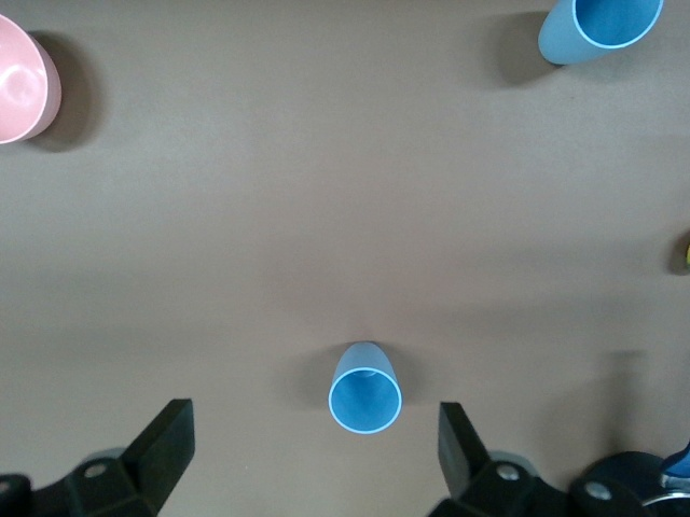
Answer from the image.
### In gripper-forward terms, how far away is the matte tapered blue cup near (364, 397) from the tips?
around 33.0 cm

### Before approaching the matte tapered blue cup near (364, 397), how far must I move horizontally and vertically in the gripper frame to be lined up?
right by 3.5 cm; down by 14.8 cm

